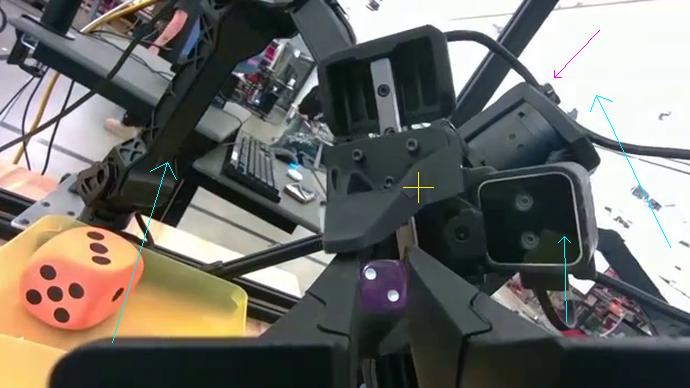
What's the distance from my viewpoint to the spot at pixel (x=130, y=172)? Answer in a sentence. The spot at pixel (x=130, y=172) has a depth from the camera of 435 millimetres.
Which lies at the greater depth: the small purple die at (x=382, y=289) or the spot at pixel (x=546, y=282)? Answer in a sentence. Of the small purple die at (x=382, y=289) and the spot at pixel (x=546, y=282), the one with the larger depth is the spot at pixel (x=546, y=282).
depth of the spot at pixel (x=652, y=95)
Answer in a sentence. Seen from the camera, the spot at pixel (x=652, y=95) lies at a depth of 3405 millimetres.
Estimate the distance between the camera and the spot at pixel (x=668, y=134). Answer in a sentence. The distance between the lens and the spot at pixel (x=668, y=134) is 3482 millimetres.
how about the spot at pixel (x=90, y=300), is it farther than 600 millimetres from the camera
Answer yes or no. No
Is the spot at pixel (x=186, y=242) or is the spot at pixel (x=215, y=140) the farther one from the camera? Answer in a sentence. Of the spot at pixel (x=186, y=242) and the spot at pixel (x=215, y=140), the camera is farther from the spot at pixel (x=215, y=140).
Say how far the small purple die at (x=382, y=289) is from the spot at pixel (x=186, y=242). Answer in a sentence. Going straight from the small purple die at (x=382, y=289) to the spot at pixel (x=186, y=242) covers 625 millimetres.
